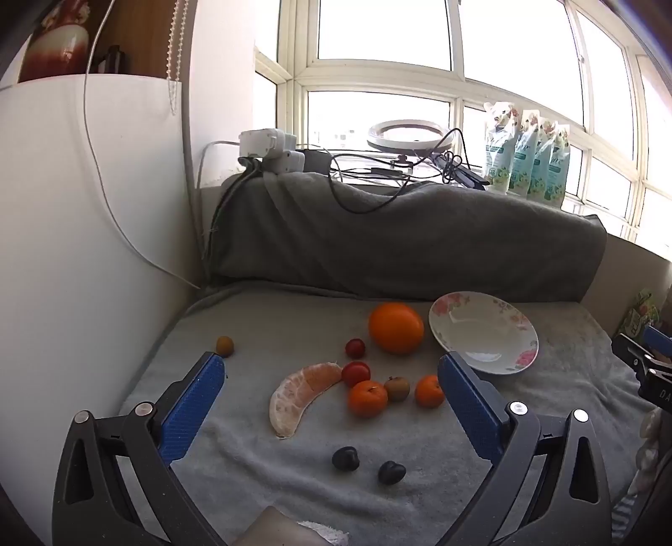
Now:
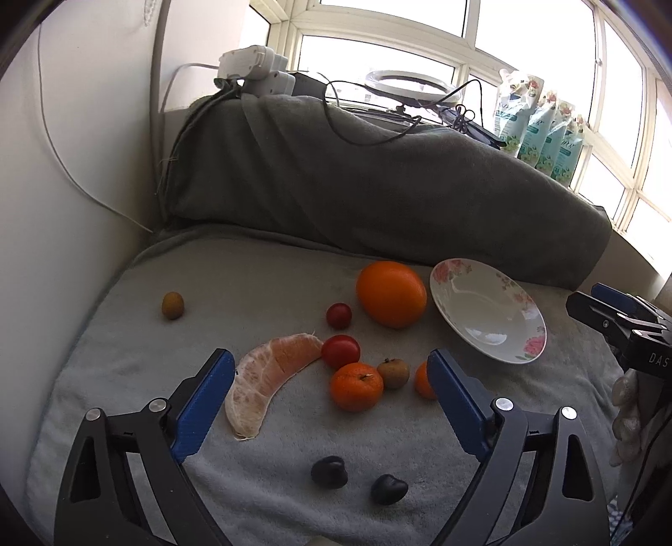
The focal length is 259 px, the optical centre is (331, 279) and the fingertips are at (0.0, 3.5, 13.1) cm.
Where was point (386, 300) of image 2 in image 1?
[391, 334]
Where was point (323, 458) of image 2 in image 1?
[340, 448]
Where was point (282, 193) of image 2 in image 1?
[304, 254]
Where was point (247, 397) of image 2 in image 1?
[286, 408]
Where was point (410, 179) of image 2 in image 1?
[405, 232]
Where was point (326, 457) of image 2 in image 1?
[343, 447]
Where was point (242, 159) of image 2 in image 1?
[269, 228]
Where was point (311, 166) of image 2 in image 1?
[324, 231]
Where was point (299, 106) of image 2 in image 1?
[310, 183]
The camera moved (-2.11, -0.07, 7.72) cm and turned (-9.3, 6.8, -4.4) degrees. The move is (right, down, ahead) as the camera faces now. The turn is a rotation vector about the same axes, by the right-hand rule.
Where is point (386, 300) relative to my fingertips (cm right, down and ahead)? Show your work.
Same point in image 1: (391, 334)
Lens distortion: small
Without the rotation = (391, 334) rotated by (9.3, -6.8, 4.4) degrees = (356, 294)
Disparity in x = 356 - 386 = -30 px
Pixels from centre = 356 - 331 = 25 px
Depth = (focal length * move right - pixels from centre * move ahead) / disparity = (259 * (-2.11) - 25 * 7.72) / (-30) = (-546.49 - 193) / (-30) = -739.49 / (-30) = 24.6 cm
Right of the camera = (x - centre x) * depth / focal length = (386 - 331) * 24.6 / 259 = 5.2 cm
Down from the camera = (y - centre y) * depth / focal length = (300 - 279) * 24.6 / 259 = 2.0 cm
Offset = (right, down, depth) - fingertips = (5.2, 2.0, 24.6) - (0.0, 3.5, 13.1) = (5.2, -1.5, 11.5) cm
Between the fingers? no
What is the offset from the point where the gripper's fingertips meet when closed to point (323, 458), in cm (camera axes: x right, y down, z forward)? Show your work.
Same point in image 1: (340, 448)
Lens distortion: noticeable, but triangulation still works here
Without the rotation = (340, 448) rotated by (9.3, -6.8, 4.4) degrees = (299, 393)
Disparity in y = 393 - 458 = -65 px
Pixels from centre = 393 - 279 = 114 px
Depth = (focal length * move down - pixels from centre * move ahead) / disparity = (259 * (-0.07) - 114 * 7.72) / (-65) = (-18.13 - 880.08) / (-65) = -898.21 / (-65) = 13.8 cm
Right of the camera ~ -0.5 cm
Down from the camera ~ 11.6 cm
Offset = (right, down, depth) - fingertips = (-0.5, 11.6, 13.8) - (0.0, 3.5, 13.1) = (-0.5, 8.1, 0.7) cm
Between the fingers? no
